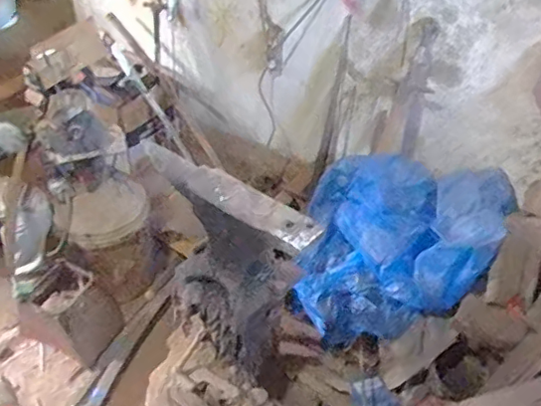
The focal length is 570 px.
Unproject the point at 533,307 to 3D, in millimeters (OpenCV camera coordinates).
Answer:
(712, 284, 1541)

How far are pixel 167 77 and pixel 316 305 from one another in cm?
135.7

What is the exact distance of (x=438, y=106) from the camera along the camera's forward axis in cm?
197.8

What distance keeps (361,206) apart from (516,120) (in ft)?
1.866

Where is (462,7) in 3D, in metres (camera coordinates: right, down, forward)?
(0.597, -0.606, 1.765)

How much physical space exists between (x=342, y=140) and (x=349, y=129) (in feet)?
0.206

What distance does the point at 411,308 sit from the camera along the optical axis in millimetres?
1693

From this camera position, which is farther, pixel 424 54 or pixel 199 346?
pixel 424 54

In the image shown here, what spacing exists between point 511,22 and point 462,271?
753 millimetres

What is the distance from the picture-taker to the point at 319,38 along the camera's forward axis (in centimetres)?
214.0

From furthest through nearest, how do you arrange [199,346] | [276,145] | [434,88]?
[276,145], [434,88], [199,346]

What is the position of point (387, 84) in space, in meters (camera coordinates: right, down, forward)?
(0.418, -0.425, 2.038)

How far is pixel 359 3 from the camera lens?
197.4 cm

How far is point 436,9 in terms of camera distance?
1.828 meters

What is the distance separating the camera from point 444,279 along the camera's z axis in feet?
5.421

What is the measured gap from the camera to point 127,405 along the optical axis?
1750 mm

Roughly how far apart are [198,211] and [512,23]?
1.109m

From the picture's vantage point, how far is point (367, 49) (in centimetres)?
204.6

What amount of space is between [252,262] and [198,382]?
0.491 meters

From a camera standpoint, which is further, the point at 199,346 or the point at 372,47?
the point at 372,47

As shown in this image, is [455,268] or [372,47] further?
[372,47]

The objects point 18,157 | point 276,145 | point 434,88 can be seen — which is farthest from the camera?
point 276,145

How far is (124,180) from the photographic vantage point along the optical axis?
184.0 centimetres
